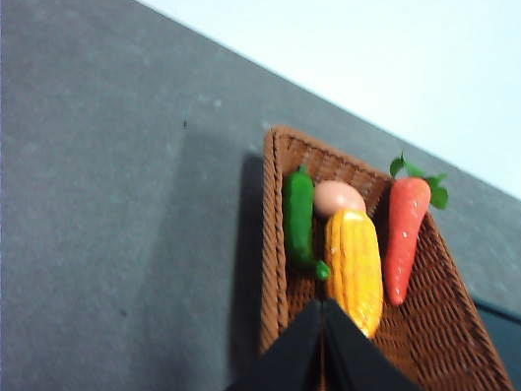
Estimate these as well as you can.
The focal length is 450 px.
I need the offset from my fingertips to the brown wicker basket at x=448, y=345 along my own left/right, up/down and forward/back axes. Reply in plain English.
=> Move 101 mm to the right, 164 mm down and 196 mm forward.
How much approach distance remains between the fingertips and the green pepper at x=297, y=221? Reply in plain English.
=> 245 mm along the approach axis.
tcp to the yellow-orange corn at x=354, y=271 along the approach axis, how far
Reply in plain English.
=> 196 mm more.
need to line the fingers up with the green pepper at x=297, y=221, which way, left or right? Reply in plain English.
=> Left.
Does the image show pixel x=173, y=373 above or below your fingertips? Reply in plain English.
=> In the image, pixel x=173, y=373 is below the fingertips.
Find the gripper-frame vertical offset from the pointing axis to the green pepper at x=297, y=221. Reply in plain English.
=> The up/down offset of the green pepper at x=297, y=221 from the tool axis, in the tool frame, is 76 mm down.
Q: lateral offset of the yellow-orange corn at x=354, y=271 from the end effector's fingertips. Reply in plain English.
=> For the yellow-orange corn at x=354, y=271: 23 mm to the right.
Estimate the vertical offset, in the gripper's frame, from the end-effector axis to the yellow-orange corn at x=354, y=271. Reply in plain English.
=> The TCP, moving up or down in gripper coordinates to center on the yellow-orange corn at x=354, y=271, needs to go 97 mm down.
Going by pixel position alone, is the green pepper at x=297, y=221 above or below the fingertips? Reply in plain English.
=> In the photo, the green pepper at x=297, y=221 is above the fingertips.
